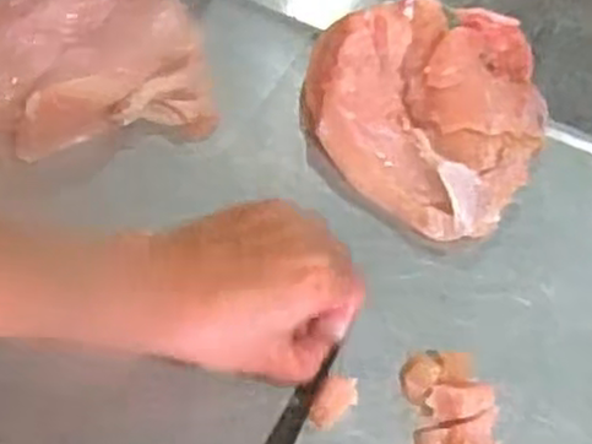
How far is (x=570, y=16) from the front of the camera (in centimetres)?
60.6

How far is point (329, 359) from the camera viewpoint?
1.487ft

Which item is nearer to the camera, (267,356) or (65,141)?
(267,356)

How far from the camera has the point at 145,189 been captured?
1.628ft

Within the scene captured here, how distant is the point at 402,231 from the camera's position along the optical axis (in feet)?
1.654

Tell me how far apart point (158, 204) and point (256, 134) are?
7.6 centimetres

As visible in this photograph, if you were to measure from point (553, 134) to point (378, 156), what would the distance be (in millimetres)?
115

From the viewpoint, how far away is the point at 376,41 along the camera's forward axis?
1.724ft

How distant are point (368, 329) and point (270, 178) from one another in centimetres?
10.4

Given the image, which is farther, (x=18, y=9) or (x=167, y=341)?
(x=18, y=9)

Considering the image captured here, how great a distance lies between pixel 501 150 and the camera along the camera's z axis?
0.511 metres

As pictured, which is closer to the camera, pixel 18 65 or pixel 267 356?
pixel 267 356

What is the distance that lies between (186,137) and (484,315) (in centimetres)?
19.4

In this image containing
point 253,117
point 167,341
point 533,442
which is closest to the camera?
point 167,341

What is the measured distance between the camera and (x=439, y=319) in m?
0.488

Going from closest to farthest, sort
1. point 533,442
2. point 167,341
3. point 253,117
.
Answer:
point 167,341 → point 533,442 → point 253,117

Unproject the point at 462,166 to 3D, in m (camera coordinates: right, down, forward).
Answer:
(0.091, -0.032, 0.503)

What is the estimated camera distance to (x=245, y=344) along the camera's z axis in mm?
405

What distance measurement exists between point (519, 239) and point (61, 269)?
272mm

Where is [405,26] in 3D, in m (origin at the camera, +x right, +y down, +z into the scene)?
(0.065, -0.119, 0.533)

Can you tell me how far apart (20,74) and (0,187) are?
2.64 inches

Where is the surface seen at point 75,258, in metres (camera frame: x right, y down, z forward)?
(-0.099, 0.017, 0.379)

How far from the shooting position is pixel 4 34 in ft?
1.593
